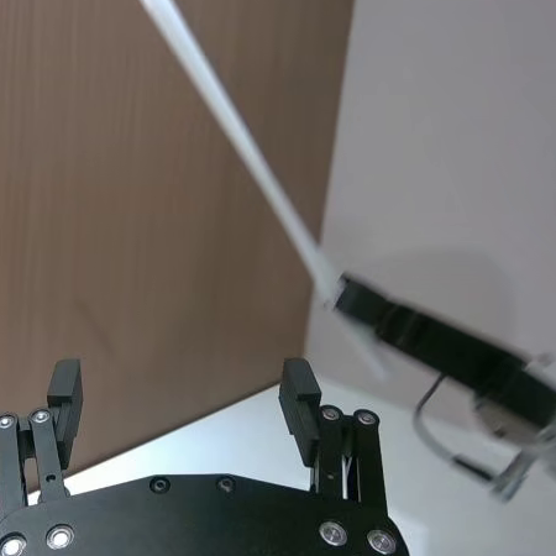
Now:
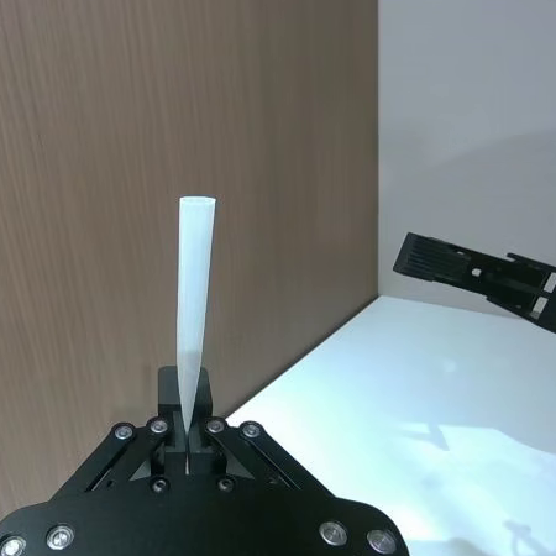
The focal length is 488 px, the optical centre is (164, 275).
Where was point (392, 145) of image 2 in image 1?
[328, 239]
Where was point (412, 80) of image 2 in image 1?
[352, 188]
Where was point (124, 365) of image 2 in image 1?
[45, 367]
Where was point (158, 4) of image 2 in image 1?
[148, 64]
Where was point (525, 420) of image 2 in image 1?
[398, 497]
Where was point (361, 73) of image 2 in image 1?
[311, 171]
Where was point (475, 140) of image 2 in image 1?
[395, 248]
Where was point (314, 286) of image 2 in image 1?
[238, 347]
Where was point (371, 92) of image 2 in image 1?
[317, 189]
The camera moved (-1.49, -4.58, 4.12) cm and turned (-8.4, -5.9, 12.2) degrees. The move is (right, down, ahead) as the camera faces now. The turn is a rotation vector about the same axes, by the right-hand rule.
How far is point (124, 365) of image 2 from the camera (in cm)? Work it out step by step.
In image 1: (45, 367)
Lens distortion: small
With the camera's turn undone = (45, 367) rotated by (8.4, 5.9, -12.2) degrees = (112, 311)
Disparity in y = 311 - 365 = -54 px
Pixels from centre = 311 - 275 = 36 px
Depth = (focal length · move down - pixels from centre · move ahead) / disparity = (488 · (-4.58) - 36 · 4.12) / (-54) = (-2235.04 - 148.32) / (-54) = -2383.36 / (-54) = 44.1 cm
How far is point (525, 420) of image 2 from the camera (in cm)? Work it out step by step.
In image 1: (398, 497)
Lens distortion: too large to triangulate
Depth ≈ 49.4 cm
